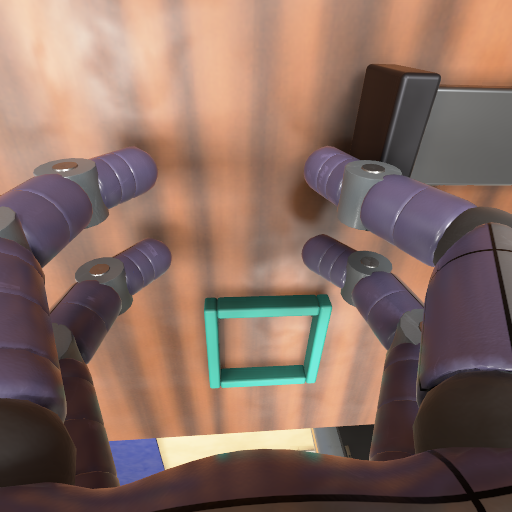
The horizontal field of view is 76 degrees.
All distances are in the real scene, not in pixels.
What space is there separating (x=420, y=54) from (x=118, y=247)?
17.1cm

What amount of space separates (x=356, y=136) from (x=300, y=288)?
0.098m

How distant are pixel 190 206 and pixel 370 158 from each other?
90 millimetres

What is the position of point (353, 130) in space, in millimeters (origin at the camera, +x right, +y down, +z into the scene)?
(46, -59, 154)

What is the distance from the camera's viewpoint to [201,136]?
15.0 cm

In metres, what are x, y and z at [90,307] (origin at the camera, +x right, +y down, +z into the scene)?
(-0.061, 0.019, 0.120)

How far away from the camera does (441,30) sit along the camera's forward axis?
13.4cm

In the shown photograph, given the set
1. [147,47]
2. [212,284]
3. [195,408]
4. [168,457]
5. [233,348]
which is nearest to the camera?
[147,47]

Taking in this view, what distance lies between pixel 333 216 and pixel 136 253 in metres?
0.104

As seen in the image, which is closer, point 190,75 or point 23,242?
point 23,242

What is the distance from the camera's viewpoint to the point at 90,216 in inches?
4.32

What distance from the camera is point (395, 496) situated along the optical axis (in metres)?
0.031

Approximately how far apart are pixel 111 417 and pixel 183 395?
0.067 metres

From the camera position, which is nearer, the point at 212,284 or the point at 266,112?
the point at 266,112

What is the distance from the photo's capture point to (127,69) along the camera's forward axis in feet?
0.435

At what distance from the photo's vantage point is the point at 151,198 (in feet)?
0.541

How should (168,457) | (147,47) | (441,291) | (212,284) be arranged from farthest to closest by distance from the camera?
1. (168,457)
2. (212,284)
3. (147,47)
4. (441,291)

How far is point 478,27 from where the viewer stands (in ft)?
0.440

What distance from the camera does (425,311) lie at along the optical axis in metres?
0.070

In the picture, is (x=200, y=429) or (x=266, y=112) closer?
(x=266, y=112)

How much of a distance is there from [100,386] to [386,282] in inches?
8.85

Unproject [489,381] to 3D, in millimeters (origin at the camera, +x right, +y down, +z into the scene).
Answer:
(33, 18, 46)

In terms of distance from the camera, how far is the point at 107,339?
22.0 cm
